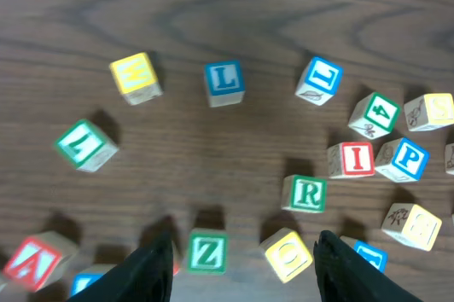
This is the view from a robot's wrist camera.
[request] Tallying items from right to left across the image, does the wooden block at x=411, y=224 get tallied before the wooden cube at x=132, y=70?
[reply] yes
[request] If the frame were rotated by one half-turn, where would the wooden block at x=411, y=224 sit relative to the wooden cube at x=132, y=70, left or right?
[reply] left
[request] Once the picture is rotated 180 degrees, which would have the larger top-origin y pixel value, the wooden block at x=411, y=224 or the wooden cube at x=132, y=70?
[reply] the wooden cube
